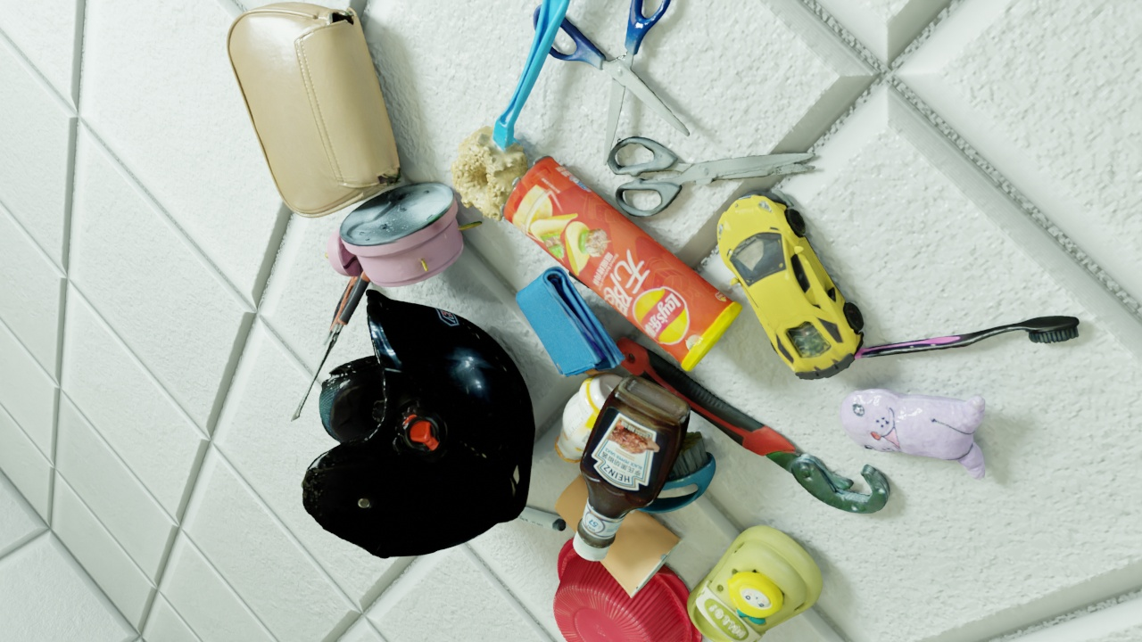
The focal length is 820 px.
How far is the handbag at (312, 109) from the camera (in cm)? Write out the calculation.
Edge pixels: (279, 2), (347, 206)
Actual span across the view ≈ 21.3 cm
Span in pixels = √((347 - 279)² + (206 - 2)²) = 215 px
Depth = focal length · actual span / span in pixels = 820 · 21.3 / 215 = 81.2 cm
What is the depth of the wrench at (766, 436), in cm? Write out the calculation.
Edge pixels: (622, 366), (885, 503)
Actual span across the view ≈ 26.7 cm
Span in pixels = √((885 - 622)² + (503 - 366)²) = 297 px
Depth = focal length · actual span / span in pixels = 820 · 26.7 / 297 = 73.7 cm
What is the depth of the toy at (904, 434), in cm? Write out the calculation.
Edge pixels: (839, 412), (982, 422)
Actual span across the view ≈ 11.0 cm
Span in pixels = √((982 - 839)² + (422 - 412)²) = 143 px
Depth = focal length · actual span / span in pixels = 820 · 11.0 / 143 = 63.1 cm
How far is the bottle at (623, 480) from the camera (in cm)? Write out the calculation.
Edge pixels: (660, 386), (583, 558)
Actual span across the view ≈ 17.3 cm
Span in pixels = √((660 - 583)² + (558 - 386)²) = 188 px
Depth = focal length · actual span / span in pixels = 820 · 17.3 / 188 = 75.5 cm
